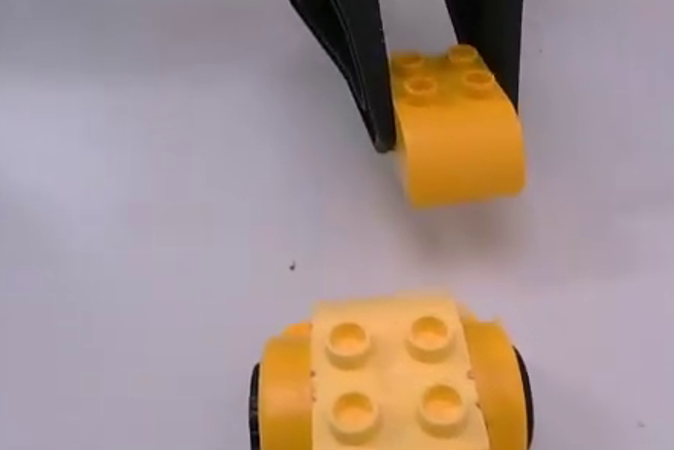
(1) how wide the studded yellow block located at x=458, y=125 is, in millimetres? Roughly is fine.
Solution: 32
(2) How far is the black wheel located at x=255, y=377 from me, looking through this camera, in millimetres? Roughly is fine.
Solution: 131
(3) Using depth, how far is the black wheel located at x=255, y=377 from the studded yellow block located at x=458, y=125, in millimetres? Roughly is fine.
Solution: 83
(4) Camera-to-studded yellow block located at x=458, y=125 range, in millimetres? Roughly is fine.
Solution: 158
